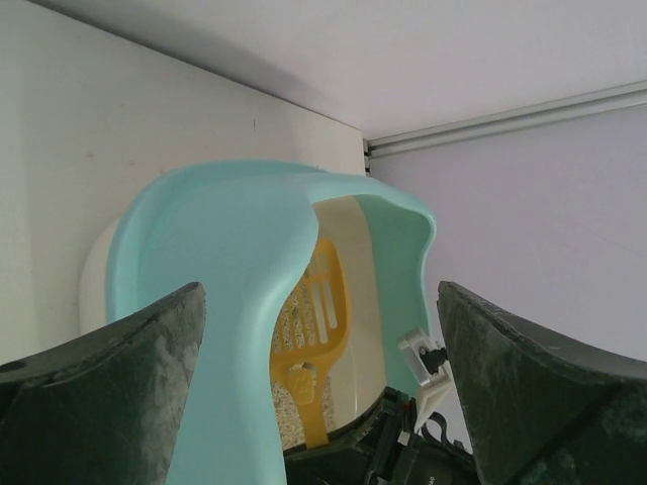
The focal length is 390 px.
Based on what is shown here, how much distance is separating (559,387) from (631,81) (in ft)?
2.114

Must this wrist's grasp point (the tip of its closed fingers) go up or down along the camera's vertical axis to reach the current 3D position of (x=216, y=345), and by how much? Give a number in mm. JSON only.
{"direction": "down", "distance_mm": 30}

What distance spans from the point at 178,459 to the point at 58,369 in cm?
15.3

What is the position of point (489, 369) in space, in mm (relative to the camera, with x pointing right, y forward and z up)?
(43, 104, -33)

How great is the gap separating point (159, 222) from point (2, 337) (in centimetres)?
12.0

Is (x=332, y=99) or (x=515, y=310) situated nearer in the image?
(x=332, y=99)

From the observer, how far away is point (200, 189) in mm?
224

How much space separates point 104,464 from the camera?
8.2 centimetres

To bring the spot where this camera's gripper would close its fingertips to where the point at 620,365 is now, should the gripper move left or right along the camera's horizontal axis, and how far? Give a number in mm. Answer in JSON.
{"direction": "right", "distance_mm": 56}

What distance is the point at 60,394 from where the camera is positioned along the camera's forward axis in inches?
2.69

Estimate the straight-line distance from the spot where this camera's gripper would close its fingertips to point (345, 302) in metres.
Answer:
0.190

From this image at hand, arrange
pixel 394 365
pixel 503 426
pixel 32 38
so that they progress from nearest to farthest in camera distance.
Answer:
pixel 503 426, pixel 32 38, pixel 394 365

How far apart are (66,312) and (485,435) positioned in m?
0.264

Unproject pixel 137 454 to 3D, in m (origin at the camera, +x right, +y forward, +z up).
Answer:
(-0.047, 0.096, -0.052)

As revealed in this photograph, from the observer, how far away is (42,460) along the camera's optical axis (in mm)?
66

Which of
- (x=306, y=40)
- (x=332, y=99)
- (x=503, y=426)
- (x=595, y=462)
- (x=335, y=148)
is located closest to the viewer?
(x=595, y=462)

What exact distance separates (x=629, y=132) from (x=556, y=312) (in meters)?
0.289

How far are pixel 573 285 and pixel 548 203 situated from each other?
0.443 ft

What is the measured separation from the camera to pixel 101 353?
0.274 feet

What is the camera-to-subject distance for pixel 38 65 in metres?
0.255

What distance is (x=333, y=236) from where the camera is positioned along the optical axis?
471 mm

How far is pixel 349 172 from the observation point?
0.626 metres

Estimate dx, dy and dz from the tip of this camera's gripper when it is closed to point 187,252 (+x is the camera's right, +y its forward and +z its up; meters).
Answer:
(-0.069, 0.052, 0.014)

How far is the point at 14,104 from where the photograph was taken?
24.2cm

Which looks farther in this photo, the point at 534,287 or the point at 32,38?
the point at 534,287

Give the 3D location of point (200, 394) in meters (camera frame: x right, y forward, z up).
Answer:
(-0.061, 0.191, -0.074)

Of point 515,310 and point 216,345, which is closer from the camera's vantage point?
point 216,345
